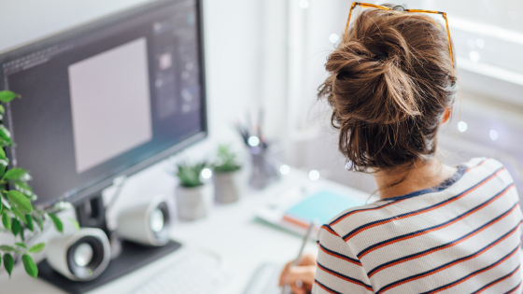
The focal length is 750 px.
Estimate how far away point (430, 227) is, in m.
1.159
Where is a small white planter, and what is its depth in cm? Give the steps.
Pixel: (194, 202)
Opposite edges: (176, 210), (213, 190)
Apparent size = √((213 − 176)² + (210 − 190)²) = 42 px
Actual size ≈ 9.0 cm
Distance = focal length × actual size ÷ apparent size = 750 × 9.0 ÷ 42 = 160.7 cm
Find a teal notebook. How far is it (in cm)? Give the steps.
Pixel: (322, 206)
Opposite edges: (285, 213), (364, 201)
Apparent size = √((364 − 285)² + (213 − 201)²) = 80 px
Actual size ≈ 17.8 cm
Distance = focal length × actual size ÷ apparent size = 750 × 17.8 ÷ 80 = 166.9 cm
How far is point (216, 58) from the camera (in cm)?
181.4
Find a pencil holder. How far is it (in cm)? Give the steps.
Pixel: (261, 169)
Opposite edges: (258, 147), (263, 187)
Apparent size = √((263 − 258)² + (187 − 147)²) = 40 px
Actual size ≈ 9.6 cm
Distance = focal length × actual size ÷ apparent size = 750 × 9.6 ÷ 40 = 180.0 cm
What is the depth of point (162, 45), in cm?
148.7
